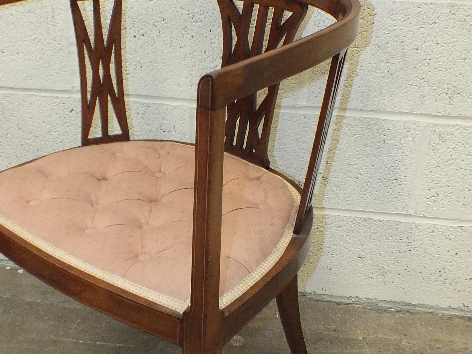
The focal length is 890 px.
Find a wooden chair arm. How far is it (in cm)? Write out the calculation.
Position in the image: (279, 61)
Edges: (197, 103), (357, 21)
Apparent size = √((357 − 197)² + (103 − 21)²) = 180 px
Actual size ≈ 20.3 cm
Distance from the camera = focal length × actual size ÷ apparent size = 890 × 20.3 ÷ 180 = 100.4 cm
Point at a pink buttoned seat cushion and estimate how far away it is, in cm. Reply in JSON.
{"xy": [142, 216], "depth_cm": 123.9}
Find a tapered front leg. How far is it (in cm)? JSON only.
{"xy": [205, 314], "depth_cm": 107.4}
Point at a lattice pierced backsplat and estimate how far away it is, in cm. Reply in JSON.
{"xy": [251, 45], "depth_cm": 138.8}
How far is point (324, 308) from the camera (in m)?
1.726
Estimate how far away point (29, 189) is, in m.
1.290
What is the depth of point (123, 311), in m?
1.138
